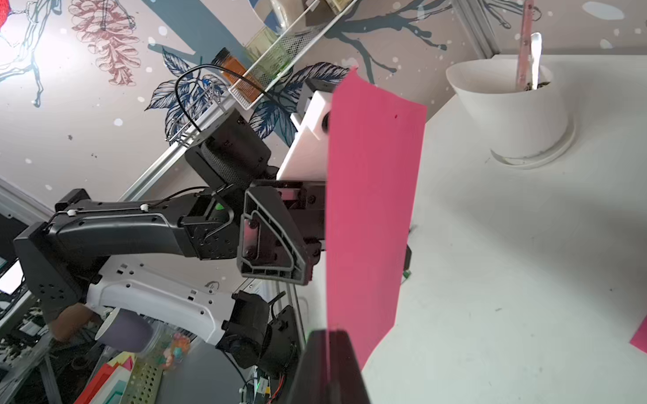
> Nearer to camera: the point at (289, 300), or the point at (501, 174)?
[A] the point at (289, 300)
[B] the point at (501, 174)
B
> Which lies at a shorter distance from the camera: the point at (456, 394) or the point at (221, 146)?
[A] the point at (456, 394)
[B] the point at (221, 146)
B
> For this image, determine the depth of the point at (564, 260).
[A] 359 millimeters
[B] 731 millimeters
A
